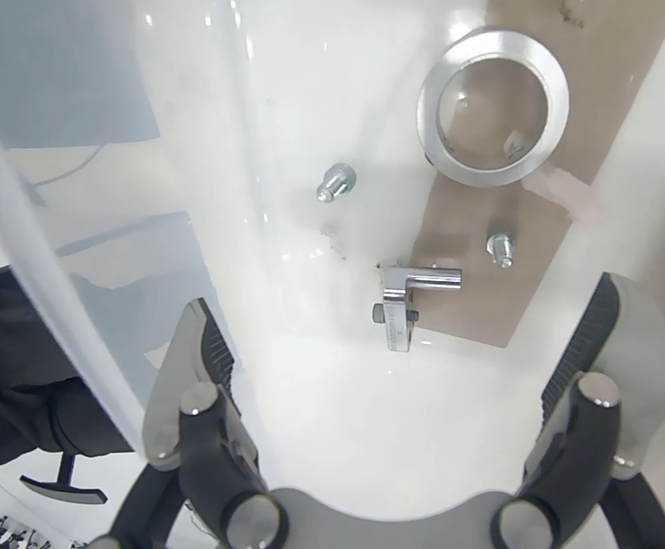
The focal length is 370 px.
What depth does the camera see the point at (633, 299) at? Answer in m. 0.083 metres, roughly.
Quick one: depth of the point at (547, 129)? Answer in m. Roughly 0.113 metres.
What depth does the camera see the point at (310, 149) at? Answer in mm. The camera is 156 millimetres from the point at (310, 149).
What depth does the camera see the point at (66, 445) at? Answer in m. Estimated at 0.848 metres.
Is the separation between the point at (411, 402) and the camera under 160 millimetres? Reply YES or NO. NO.
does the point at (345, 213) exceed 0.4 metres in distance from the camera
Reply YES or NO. NO.
